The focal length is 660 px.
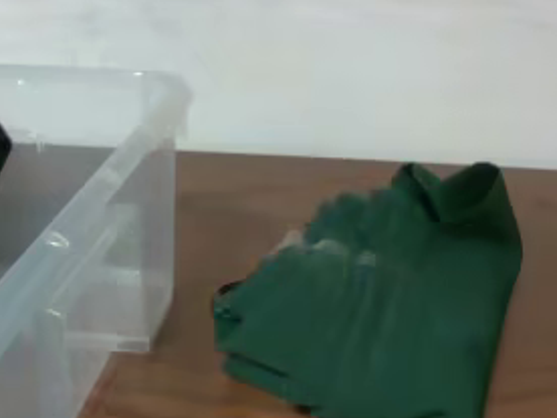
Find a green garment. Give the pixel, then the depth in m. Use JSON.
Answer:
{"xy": [392, 311], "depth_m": 0.326}

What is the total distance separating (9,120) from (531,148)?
444 mm

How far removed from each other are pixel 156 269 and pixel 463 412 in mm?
183

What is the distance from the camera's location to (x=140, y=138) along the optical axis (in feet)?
0.970

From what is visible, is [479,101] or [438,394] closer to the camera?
[438,394]

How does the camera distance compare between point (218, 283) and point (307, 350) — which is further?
point (218, 283)

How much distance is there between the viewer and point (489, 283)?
36.4cm

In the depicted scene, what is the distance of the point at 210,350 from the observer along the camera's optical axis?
374 millimetres

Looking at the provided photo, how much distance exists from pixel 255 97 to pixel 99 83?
0.818 feet

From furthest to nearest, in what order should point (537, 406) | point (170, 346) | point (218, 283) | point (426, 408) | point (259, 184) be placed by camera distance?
1. point (259, 184)
2. point (218, 283)
3. point (170, 346)
4. point (537, 406)
5. point (426, 408)

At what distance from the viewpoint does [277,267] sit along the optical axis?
345mm

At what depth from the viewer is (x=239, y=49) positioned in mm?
599

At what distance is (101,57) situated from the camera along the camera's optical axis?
0.618m

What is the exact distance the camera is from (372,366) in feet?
0.999

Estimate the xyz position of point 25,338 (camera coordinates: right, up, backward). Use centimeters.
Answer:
(-7.7, -3.9, -19.9)

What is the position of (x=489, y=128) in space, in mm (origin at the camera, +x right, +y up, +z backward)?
(194, 74, -600)

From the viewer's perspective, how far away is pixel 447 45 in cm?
57.3

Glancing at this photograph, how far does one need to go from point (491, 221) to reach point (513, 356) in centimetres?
7.9
